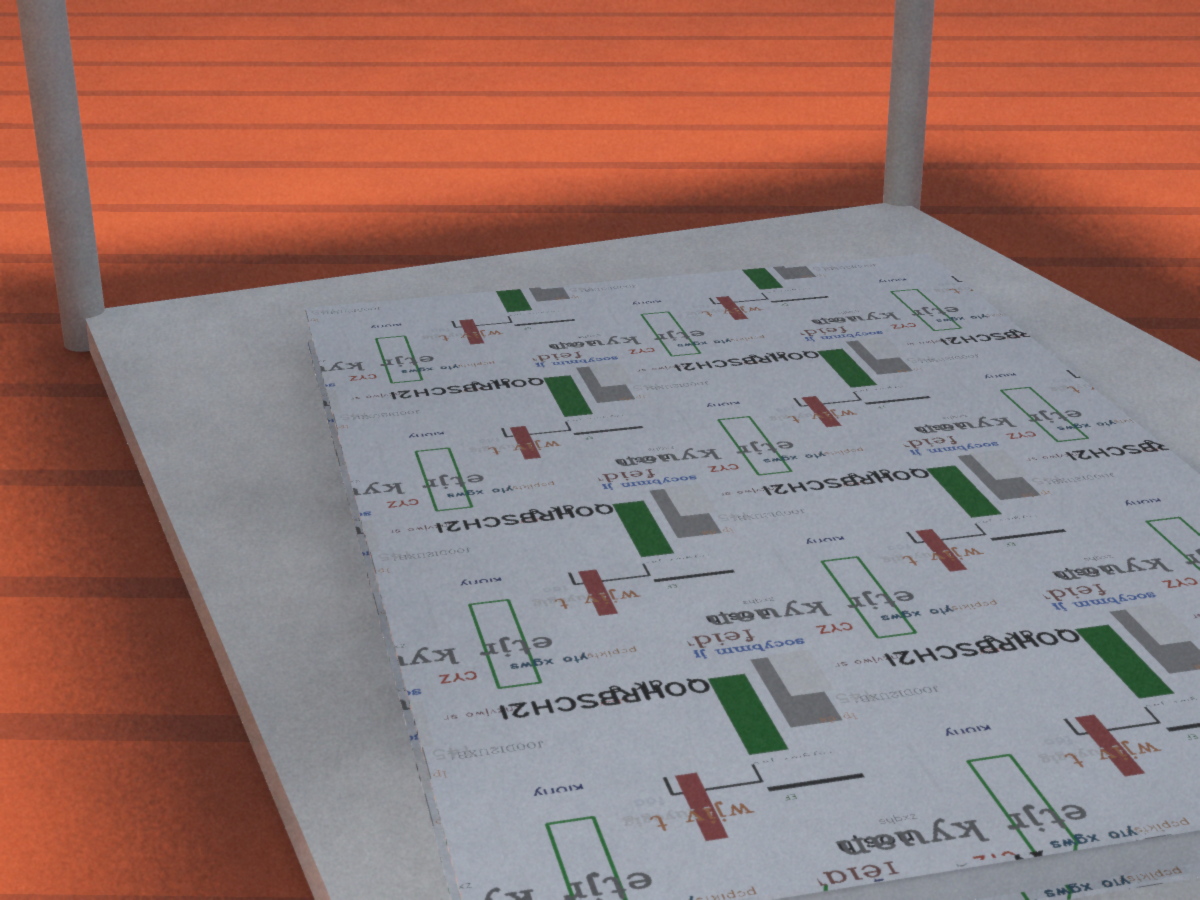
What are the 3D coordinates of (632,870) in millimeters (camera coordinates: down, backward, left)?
(58, -255, -5)

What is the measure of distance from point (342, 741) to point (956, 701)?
0.10m

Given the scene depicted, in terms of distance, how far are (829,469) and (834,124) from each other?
34.0cm

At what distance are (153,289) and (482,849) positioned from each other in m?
0.31

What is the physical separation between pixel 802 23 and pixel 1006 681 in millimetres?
593

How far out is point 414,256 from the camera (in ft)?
1.81

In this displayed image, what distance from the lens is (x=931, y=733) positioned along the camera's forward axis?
286 millimetres

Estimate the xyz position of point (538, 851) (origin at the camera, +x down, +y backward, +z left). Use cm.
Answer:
(5.7, -25.9, 0.9)

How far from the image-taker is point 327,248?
0.56 meters

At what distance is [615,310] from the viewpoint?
454mm

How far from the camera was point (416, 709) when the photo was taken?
29.2 centimetres

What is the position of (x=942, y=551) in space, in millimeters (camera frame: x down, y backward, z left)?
(19, -339, -63)

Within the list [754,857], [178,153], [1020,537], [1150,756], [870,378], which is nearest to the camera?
[754,857]

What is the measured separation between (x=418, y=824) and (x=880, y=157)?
417 mm

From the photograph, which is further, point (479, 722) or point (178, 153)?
point (178, 153)

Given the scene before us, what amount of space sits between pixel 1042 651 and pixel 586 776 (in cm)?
8.4

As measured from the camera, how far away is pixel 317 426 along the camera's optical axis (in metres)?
0.41

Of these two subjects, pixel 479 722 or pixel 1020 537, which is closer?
pixel 479 722

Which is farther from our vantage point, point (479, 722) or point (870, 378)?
point (870, 378)

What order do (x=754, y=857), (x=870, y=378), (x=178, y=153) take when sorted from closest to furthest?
(x=754, y=857) → (x=870, y=378) → (x=178, y=153)

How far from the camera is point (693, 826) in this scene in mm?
264

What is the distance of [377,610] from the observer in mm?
338

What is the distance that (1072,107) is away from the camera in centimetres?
70.5
